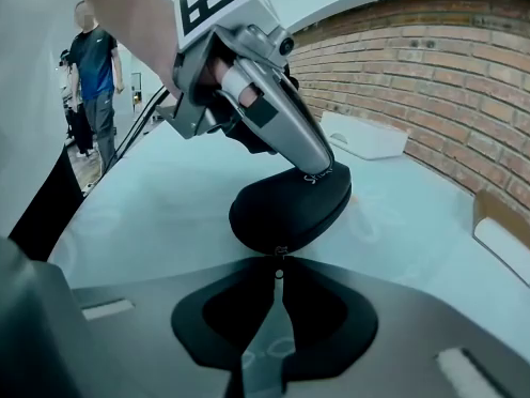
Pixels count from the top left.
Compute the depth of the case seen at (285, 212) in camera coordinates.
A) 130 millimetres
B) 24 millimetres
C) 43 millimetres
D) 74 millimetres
A) 130 millimetres
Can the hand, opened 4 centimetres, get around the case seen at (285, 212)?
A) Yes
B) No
B) No
